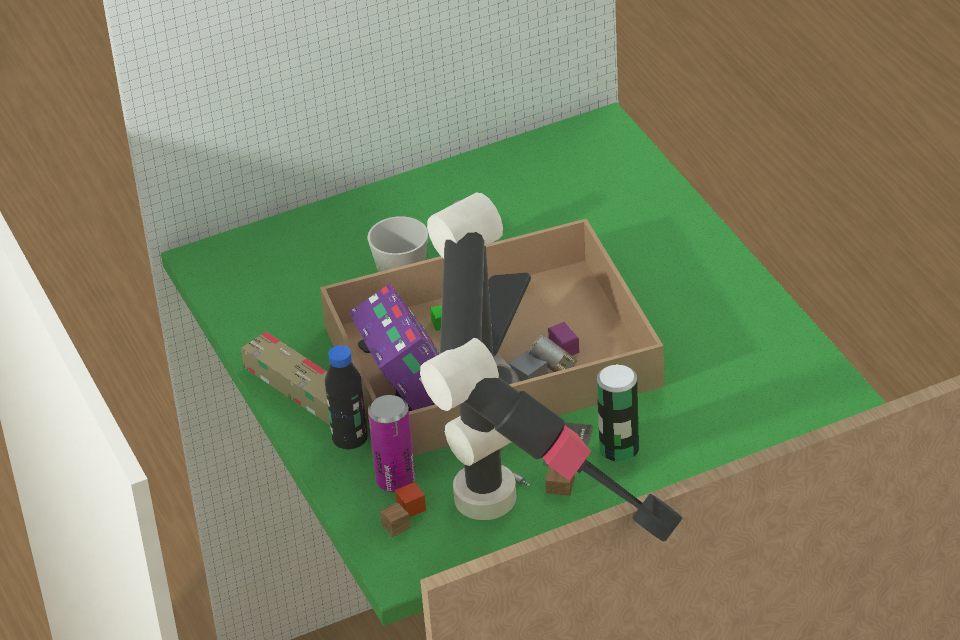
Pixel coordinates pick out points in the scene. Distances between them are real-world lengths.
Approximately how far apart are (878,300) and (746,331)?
1.494 metres

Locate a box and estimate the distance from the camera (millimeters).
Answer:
[288,373], 3691 millimeters

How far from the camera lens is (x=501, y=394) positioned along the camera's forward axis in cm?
310.1

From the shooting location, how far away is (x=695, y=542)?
10.696ft

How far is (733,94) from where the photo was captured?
225.85 inches

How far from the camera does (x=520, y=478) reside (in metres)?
3.549

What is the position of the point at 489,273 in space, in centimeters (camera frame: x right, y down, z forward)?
(1.4, -6.7, 384.9)

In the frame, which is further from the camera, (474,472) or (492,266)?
(492,266)

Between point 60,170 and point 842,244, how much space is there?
165.4cm

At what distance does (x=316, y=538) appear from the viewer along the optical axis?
4.495 m

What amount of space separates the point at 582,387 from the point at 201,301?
0.608m

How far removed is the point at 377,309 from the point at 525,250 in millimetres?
297

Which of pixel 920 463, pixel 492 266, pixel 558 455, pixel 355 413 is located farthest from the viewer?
pixel 492 266

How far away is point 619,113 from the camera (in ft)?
13.668

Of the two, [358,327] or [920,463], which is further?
[358,327]

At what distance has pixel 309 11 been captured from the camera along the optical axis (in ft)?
12.639

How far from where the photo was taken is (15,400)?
379.4 cm

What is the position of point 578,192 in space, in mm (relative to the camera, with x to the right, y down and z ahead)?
(148, -191, 4021)
